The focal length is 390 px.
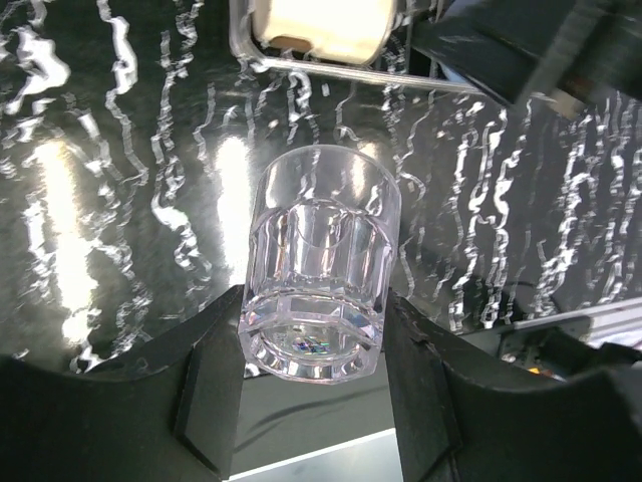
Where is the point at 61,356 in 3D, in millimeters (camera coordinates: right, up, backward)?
(-226, -97, -335)

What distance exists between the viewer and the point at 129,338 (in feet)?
1.163

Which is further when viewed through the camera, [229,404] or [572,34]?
[572,34]

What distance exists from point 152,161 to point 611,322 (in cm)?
76.1

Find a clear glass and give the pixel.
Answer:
[319,263]

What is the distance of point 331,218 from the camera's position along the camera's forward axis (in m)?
0.134

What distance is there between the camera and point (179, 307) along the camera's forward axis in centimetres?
36.5

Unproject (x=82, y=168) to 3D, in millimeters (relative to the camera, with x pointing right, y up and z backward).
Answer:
(-187, 60, -303)

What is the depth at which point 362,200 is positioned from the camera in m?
0.141

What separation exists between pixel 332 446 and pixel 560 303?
0.406m

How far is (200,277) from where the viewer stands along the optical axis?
0.364 m

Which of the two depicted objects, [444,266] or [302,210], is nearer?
[302,210]

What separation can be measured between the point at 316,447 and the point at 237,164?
0.351m

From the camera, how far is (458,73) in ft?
0.697

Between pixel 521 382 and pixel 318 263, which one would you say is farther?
pixel 318 263

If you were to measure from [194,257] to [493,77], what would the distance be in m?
0.277

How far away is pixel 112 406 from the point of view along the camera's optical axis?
0.049 m

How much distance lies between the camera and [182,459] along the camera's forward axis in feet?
0.247
